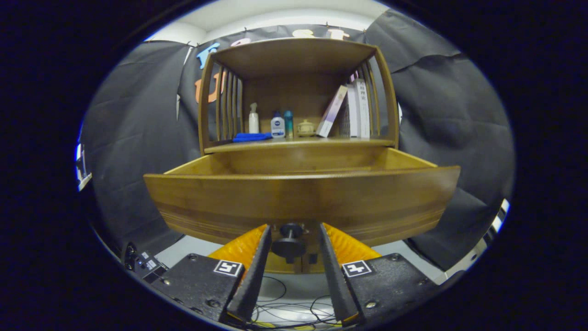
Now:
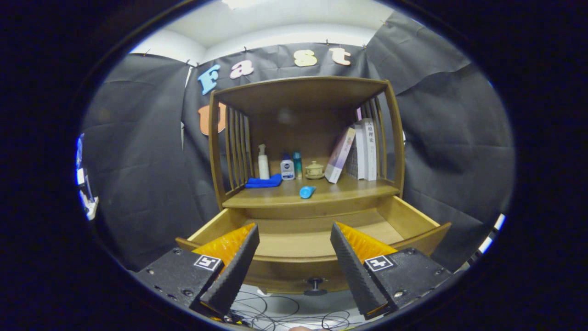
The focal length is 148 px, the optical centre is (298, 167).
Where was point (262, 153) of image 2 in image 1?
[253, 112]
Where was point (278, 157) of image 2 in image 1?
[269, 116]
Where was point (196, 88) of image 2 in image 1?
[195, 64]
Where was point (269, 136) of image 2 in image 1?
[261, 98]
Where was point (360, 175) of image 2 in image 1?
[352, 133]
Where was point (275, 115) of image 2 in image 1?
[269, 78]
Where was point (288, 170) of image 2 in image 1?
[278, 128]
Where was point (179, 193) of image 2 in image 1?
[171, 163]
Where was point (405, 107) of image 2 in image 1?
[401, 82]
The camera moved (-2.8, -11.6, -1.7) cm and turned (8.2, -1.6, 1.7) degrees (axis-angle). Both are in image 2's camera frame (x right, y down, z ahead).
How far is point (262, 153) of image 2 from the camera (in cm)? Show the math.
In image 1: (253, 112)
Lens distortion: too large to triangulate
Estimated depth ≈ 67.2 cm
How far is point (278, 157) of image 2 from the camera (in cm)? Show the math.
In image 1: (269, 116)
Lens distortion: too large to triangulate
Estimated depth ≈ 70.5 cm
